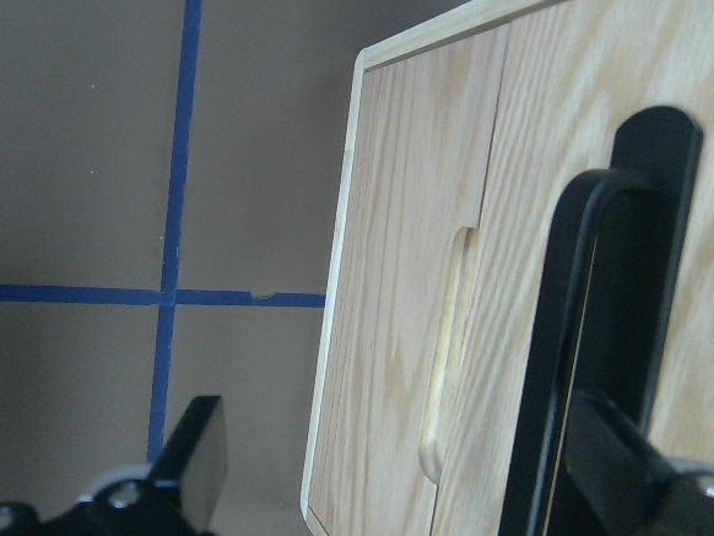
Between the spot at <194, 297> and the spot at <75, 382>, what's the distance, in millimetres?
roughly 88 mm
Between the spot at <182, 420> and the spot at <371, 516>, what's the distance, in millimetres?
roughly 234 mm
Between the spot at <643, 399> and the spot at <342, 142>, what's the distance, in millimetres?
roughly 277 mm
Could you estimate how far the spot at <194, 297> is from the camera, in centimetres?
roughly 37.5 cm
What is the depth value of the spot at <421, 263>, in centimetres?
roughly 30.0 cm
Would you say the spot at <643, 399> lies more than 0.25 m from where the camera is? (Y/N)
N
